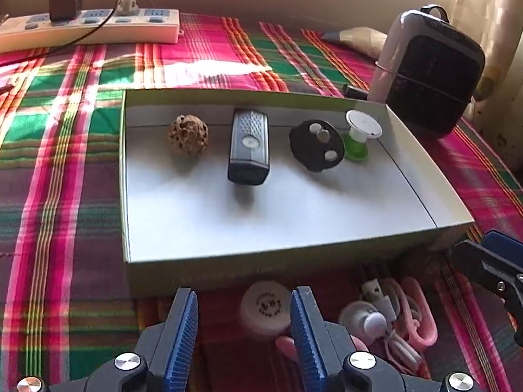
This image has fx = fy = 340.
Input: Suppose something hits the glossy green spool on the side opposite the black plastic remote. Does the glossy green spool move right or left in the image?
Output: Left.
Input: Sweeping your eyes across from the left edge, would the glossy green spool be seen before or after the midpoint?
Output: After.
